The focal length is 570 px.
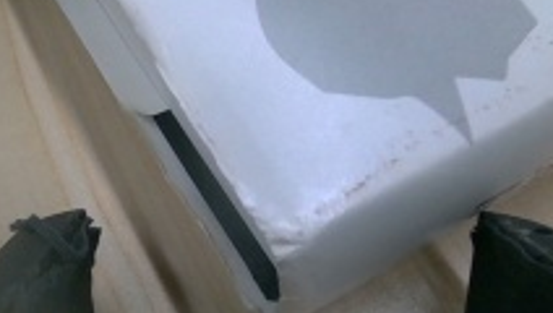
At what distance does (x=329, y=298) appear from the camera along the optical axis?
104 mm

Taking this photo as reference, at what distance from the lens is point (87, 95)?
0.13 metres

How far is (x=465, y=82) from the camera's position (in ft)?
0.28

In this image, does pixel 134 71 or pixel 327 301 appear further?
pixel 134 71

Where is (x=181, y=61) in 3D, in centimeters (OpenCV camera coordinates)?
(-1.4, -1.4, 8.4)

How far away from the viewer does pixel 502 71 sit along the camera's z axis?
0.281 ft

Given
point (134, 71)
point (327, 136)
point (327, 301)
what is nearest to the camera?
point (327, 136)

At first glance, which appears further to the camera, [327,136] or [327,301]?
[327,301]

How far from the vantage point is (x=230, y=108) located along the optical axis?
0.263 ft

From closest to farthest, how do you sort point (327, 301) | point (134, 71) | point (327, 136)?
1. point (327, 136)
2. point (327, 301)
3. point (134, 71)

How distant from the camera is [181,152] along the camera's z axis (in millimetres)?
99

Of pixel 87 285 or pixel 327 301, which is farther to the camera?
pixel 327 301

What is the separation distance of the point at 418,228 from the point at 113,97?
0.253 ft

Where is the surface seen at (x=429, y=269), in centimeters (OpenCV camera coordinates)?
(2.9, 2.2, 11.1)

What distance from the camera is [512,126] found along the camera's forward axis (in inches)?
3.37

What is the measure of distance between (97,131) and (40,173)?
0.62 inches

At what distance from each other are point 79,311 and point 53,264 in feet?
0.03

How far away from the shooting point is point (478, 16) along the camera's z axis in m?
0.09

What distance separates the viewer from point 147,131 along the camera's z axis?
12.2 cm

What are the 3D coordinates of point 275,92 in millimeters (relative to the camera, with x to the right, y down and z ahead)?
(0, -9, 82)

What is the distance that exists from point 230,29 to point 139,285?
5.1 cm
